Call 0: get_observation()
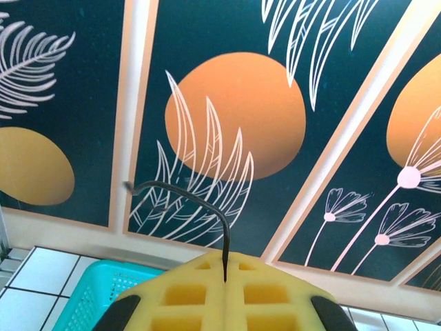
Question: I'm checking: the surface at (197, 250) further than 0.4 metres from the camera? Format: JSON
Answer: {"estimate": true}

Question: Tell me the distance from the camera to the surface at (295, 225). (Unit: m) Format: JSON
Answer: {"estimate_m": 0.573}

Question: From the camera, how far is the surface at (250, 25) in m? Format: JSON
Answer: {"estimate_m": 0.359}

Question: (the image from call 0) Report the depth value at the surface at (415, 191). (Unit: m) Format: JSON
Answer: {"estimate_m": 0.515}

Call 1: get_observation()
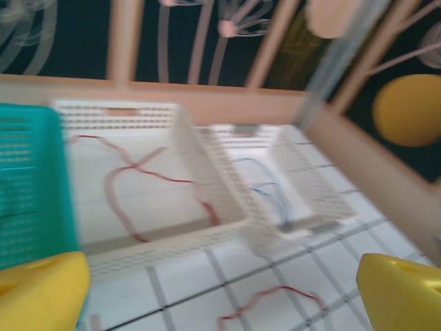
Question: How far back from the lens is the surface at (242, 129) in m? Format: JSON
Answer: {"estimate_m": 0.629}

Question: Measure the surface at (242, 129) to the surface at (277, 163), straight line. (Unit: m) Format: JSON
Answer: {"estimate_m": 0.141}

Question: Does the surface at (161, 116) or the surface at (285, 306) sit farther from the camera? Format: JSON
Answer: {"estimate": "surface at (161, 116)"}

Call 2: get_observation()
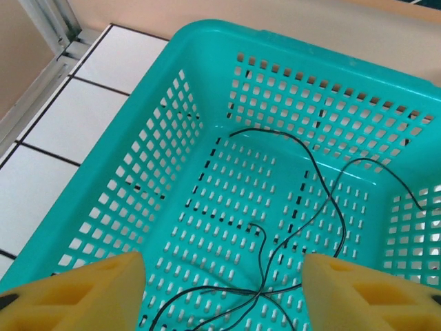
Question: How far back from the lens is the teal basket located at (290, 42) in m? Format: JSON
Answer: {"estimate_m": 0.218}

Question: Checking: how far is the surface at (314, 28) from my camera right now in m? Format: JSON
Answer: {"estimate_m": 0.279}

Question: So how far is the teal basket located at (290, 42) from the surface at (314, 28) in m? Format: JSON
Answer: {"estimate_m": 0.086}

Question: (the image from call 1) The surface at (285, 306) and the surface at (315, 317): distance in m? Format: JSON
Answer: {"estimate_m": 0.052}

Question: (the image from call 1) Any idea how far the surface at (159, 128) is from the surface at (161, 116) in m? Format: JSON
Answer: {"estimate_m": 0.030}

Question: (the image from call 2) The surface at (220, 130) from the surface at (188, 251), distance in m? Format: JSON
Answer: {"estimate_m": 0.130}

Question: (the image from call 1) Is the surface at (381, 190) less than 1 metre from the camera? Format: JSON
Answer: {"estimate": true}

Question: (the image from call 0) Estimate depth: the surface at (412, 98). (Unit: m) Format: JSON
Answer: {"estimate_m": 0.411}

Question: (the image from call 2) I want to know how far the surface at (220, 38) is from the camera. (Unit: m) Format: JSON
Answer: {"estimate_m": 0.224}

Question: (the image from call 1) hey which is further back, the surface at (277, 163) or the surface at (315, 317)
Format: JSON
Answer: {"estimate": "surface at (277, 163)"}

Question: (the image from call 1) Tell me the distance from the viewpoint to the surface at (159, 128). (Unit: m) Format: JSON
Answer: {"estimate_m": 0.624}

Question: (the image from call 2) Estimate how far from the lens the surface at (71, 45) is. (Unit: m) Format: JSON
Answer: {"estimate_m": 0.379}

